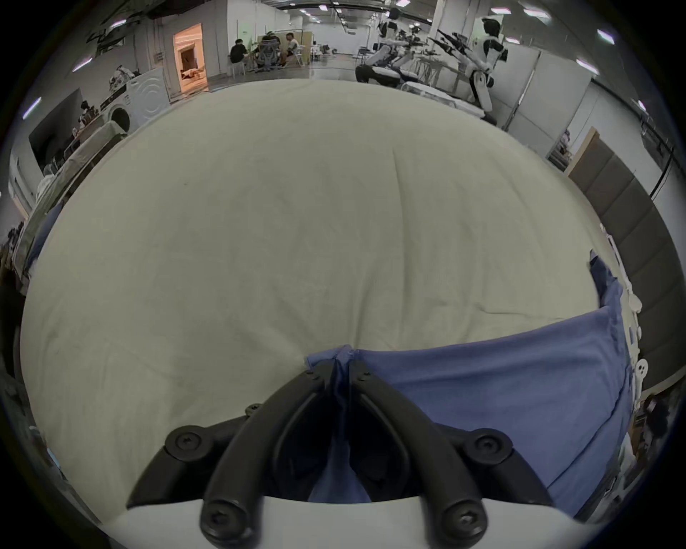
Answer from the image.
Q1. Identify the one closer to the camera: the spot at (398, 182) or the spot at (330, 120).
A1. the spot at (398, 182)

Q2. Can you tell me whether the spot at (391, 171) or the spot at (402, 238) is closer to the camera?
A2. the spot at (402, 238)

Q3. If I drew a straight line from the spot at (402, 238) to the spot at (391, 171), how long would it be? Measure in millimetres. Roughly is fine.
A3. 86mm

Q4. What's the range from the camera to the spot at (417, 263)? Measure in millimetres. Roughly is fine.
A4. 126mm

